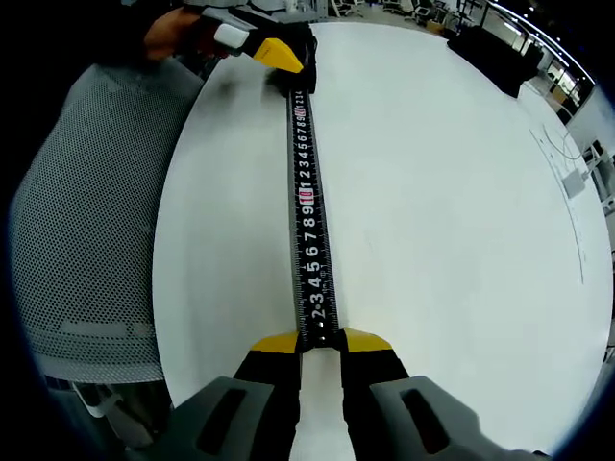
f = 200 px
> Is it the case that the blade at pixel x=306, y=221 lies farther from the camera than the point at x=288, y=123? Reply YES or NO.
NO
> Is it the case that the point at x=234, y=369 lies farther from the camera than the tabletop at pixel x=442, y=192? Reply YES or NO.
NO
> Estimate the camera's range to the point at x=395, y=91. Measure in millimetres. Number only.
190
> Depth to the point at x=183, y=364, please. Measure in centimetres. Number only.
12
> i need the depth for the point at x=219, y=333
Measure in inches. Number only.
5
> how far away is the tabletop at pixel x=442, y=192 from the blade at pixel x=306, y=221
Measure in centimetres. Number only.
12
